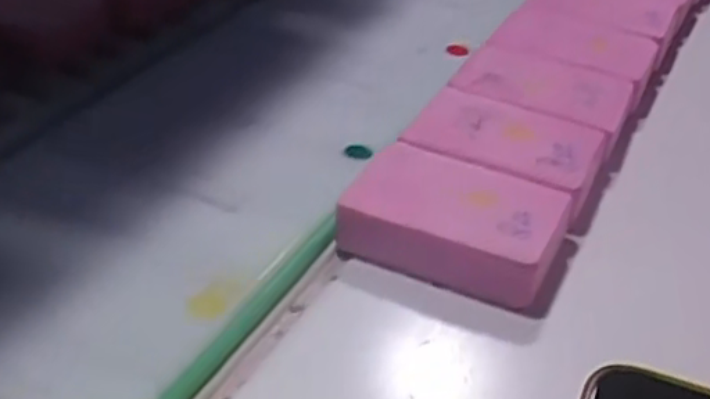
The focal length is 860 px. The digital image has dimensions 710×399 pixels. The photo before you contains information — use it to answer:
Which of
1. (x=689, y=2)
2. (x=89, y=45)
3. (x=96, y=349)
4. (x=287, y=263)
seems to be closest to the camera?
(x=96, y=349)

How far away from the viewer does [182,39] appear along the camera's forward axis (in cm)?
39.9

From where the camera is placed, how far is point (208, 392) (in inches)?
9.29

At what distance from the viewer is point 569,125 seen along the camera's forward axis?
1.042 ft

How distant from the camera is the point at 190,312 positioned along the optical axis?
0.820 ft

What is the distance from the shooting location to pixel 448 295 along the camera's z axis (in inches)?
10.64

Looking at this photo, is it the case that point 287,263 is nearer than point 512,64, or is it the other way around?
point 287,263

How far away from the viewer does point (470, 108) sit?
323 millimetres

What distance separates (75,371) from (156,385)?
0.070 ft

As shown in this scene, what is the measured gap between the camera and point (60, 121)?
1.112 feet

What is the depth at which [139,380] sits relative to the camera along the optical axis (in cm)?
23.2

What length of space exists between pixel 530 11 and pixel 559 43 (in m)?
0.04

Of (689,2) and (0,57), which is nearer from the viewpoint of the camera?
(0,57)

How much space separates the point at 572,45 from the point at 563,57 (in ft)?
0.03

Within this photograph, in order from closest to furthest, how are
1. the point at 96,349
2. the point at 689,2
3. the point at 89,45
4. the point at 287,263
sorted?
the point at 96,349 < the point at 287,263 < the point at 89,45 < the point at 689,2

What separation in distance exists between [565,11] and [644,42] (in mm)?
41

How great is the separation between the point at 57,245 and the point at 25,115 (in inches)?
3.70

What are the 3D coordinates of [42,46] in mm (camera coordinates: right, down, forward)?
(-131, -64, 372)

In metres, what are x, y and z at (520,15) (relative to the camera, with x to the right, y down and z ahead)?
(0.076, -0.084, 0.392)

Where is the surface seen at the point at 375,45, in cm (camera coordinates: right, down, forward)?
(0.9, -7.1, 39.6)

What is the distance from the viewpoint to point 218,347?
0.24m

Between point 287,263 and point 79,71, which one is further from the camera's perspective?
point 79,71

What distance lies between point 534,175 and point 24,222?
6.59 inches
